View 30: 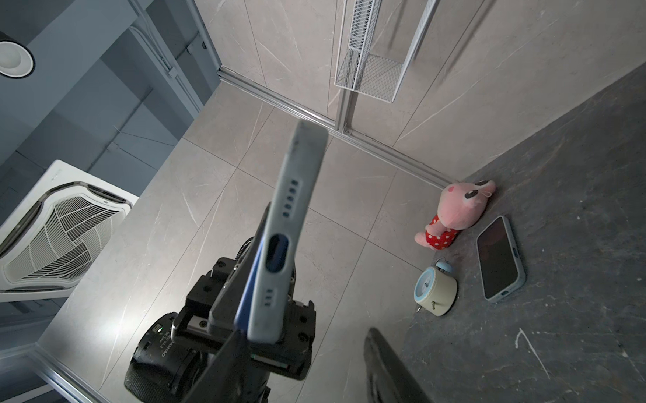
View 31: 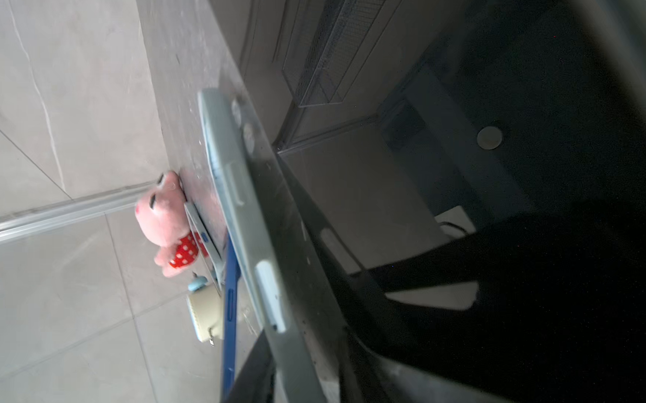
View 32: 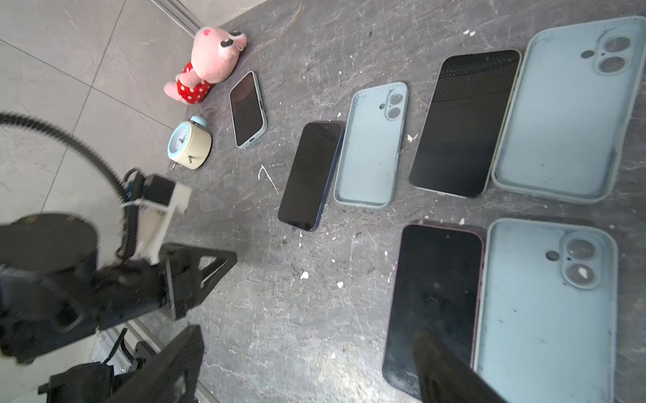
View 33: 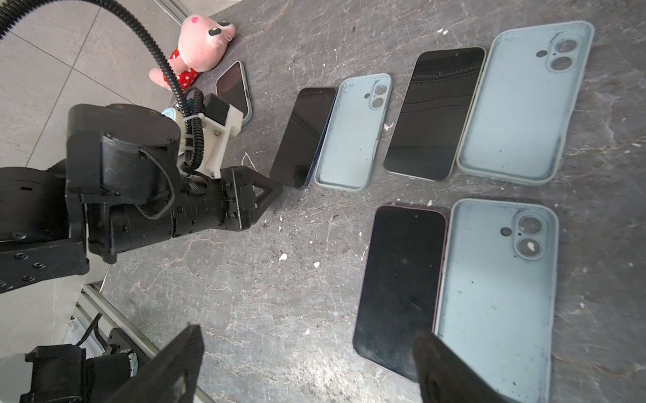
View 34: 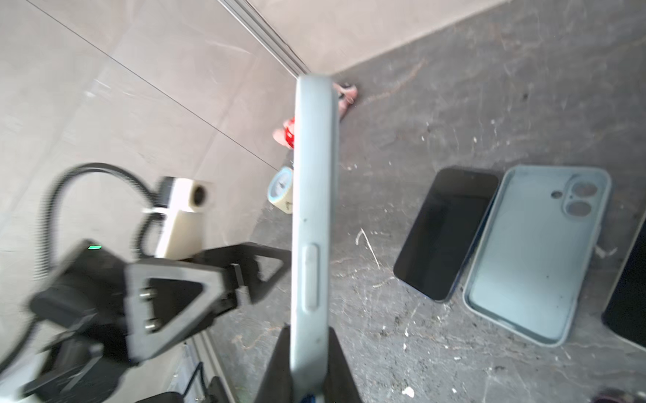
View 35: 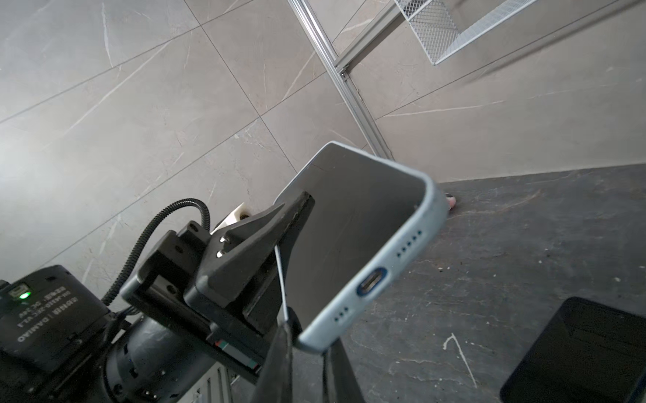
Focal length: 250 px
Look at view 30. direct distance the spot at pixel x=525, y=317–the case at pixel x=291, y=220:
0.427 meters.
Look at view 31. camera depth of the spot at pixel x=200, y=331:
0.411 meters.
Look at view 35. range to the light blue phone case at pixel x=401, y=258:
0.081 meters.
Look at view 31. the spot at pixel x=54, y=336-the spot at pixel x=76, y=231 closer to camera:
The spot at pixel x=54, y=336.
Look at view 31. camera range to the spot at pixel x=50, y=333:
0.499 meters.
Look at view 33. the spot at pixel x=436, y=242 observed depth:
0.245 meters.
